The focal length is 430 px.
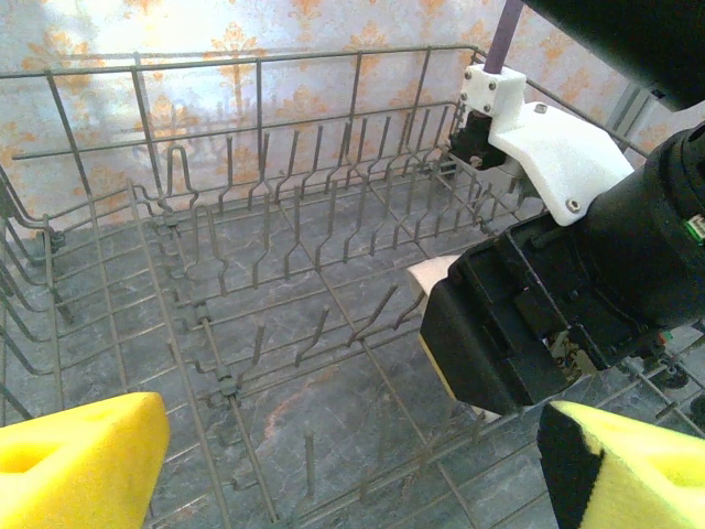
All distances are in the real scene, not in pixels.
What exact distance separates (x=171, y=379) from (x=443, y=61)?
453 mm

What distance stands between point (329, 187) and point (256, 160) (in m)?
0.100

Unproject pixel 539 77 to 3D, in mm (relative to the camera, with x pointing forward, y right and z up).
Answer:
(599, 268, 262)

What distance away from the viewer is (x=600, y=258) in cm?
15.8

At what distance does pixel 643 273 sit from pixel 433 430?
23.0cm

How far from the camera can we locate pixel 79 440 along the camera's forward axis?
0.243 ft

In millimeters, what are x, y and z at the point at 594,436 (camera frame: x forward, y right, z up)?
(72, 42, -29)

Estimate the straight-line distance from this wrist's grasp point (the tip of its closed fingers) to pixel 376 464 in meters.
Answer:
0.245

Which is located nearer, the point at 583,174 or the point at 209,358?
the point at 583,174

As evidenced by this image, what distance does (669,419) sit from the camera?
365mm

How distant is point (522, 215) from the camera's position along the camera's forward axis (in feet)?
1.786

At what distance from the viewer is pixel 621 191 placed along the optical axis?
154 millimetres

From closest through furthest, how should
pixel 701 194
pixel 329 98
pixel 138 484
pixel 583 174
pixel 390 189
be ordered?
pixel 138 484
pixel 701 194
pixel 583 174
pixel 329 98
pixel 390 189

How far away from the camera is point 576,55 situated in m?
0.599

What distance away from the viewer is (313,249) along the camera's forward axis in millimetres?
466

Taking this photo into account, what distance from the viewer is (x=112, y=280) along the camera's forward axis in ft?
1.319

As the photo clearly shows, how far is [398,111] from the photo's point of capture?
0.533 m

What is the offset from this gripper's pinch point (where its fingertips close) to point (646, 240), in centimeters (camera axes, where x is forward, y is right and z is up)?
(4.8, 9.7, 4.3)

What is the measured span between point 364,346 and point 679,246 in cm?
27.7

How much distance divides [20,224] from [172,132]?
0.170m

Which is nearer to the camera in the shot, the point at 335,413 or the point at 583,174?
the point at 583,174

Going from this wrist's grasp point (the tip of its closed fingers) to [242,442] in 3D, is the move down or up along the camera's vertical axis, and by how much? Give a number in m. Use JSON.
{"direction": "down", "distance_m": 0.094}

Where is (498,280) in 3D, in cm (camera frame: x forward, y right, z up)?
(17.4, 6.1, -0.6)

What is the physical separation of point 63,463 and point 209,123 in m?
0.428

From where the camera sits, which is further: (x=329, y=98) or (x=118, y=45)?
(x=329, y=98)

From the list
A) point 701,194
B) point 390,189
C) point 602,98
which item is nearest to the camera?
point 701,194

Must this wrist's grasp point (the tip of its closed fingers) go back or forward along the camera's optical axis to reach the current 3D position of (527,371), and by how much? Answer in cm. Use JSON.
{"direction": "forward", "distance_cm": 7.5}
